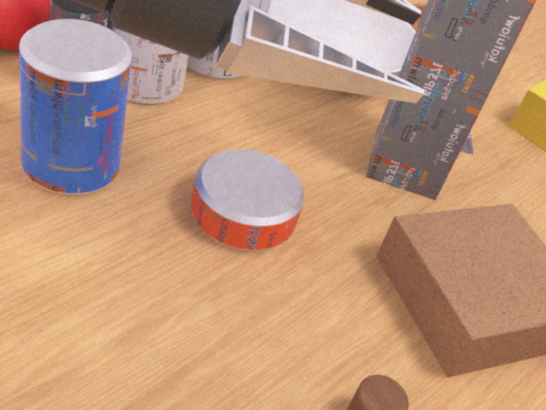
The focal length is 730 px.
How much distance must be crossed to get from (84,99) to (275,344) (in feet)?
0.68

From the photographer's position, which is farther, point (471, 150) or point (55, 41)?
point (471, 150)

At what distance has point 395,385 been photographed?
449 millimetres

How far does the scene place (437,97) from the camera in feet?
1.90

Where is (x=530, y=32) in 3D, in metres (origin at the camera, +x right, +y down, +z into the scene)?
(0.341, -0.229, 0.953)

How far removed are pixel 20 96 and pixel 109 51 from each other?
0.07m

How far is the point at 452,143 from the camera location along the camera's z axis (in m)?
0.60

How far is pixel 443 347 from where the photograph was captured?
502mm

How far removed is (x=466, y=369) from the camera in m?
0.50

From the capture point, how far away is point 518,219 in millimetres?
576

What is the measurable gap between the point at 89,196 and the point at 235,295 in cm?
13.8

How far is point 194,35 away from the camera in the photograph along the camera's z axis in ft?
1.06

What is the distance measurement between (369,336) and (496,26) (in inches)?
9.66

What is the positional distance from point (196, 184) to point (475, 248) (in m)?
0.21

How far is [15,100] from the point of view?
24.27 inches

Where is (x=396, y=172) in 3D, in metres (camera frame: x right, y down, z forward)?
(0.108, -0.028, 0.635)

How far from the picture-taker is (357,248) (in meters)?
0.58

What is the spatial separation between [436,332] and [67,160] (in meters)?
0.29

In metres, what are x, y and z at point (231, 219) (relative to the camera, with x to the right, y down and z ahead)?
(-0.030, 0.011, 0.524)
